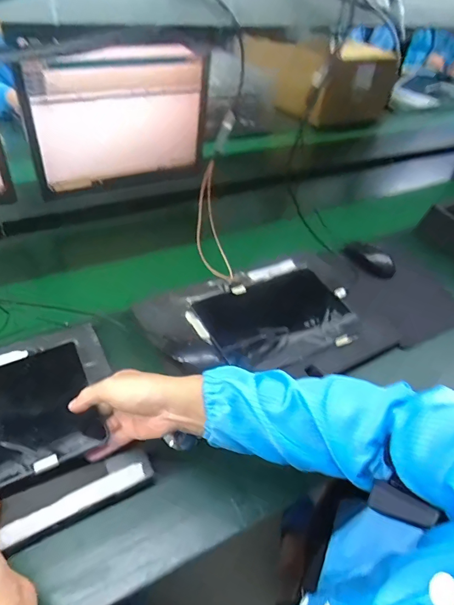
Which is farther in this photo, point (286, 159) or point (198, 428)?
point (286, 159)

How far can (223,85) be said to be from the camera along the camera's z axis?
4.392 ft

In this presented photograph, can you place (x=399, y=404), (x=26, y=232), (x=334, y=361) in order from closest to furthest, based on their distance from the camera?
(x=399, y=404) → (x=334, y=361) → (x=26, y=232)

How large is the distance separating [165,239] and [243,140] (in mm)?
422

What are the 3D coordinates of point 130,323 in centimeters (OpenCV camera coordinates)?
(-15.2, 3.4, 62.9)

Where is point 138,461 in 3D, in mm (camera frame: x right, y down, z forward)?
(-107, 191, 476)

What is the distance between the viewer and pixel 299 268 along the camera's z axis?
75.6 cm

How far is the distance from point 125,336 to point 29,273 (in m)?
0.421

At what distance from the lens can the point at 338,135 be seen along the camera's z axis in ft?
4.152

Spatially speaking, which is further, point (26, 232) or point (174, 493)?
point (26, 232)

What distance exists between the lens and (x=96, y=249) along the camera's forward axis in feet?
3.176

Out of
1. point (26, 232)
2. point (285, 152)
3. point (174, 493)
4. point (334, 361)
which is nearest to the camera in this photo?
point (174, 493)

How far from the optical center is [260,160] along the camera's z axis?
4.106ft

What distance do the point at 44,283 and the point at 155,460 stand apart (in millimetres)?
405

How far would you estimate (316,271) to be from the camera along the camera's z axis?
2.500 ft

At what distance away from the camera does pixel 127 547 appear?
436 mm

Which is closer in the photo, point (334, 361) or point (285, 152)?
point (334, 361)

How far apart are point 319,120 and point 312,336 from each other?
1250mm

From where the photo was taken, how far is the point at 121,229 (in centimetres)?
97.4

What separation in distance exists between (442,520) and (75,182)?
0.850 m

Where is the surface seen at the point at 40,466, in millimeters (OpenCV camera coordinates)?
(-204, 179, 430)

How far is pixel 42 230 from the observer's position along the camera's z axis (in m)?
0.874

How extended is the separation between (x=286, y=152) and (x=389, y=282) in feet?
2.020
